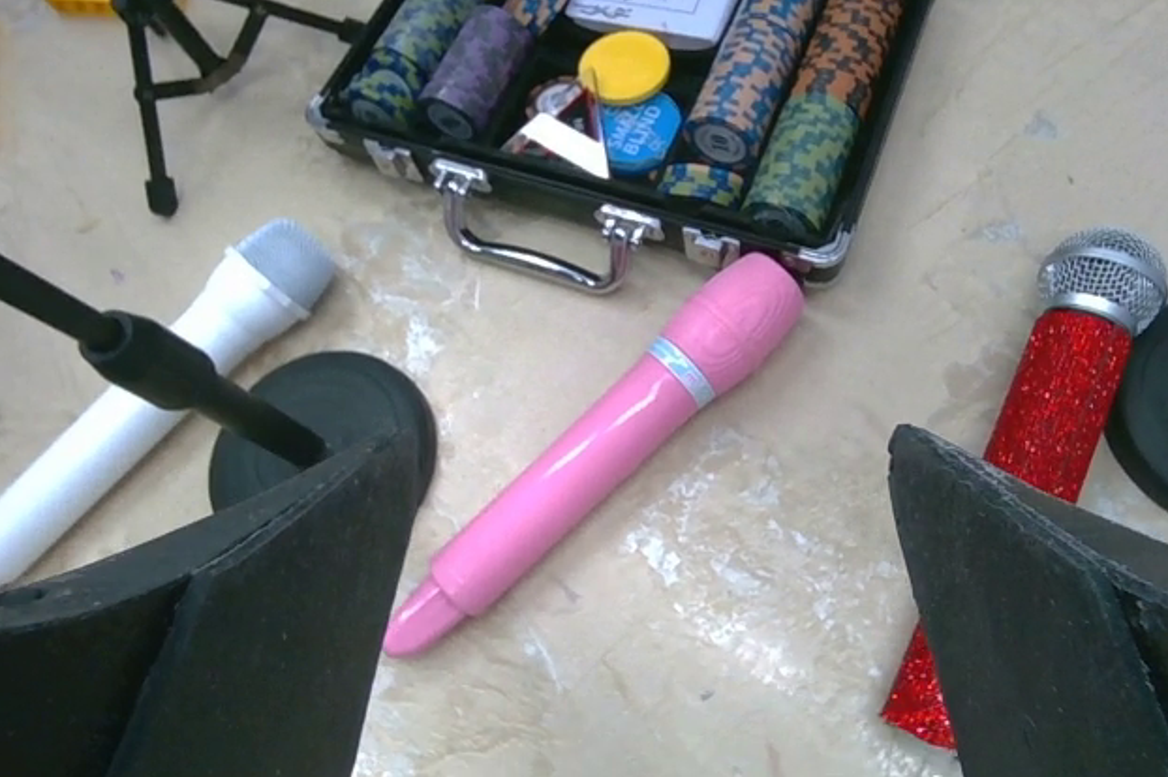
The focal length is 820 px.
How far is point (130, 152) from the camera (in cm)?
49.5
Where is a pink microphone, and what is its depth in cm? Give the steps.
Pixel: (733, 321)
Opposite edges: (400, 656), (783, 273)
Size in the image = √((783 - 400)² + (656 - 273)²) = 542 px
Real size ≈ 22.9 cm
Distance from the camera = focal length × real size / size in the image = 820 × 22.9 / 542 = 34.6 cm
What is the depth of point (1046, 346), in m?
0.339
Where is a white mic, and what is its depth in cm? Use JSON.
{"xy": [269, 280], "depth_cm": 39.2}
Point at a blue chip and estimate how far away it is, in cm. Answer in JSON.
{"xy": [639, 124], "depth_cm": 43.4}
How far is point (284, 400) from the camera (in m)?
0.396
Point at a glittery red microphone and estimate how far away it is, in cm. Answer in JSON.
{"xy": [1103, 274], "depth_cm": 33.7}
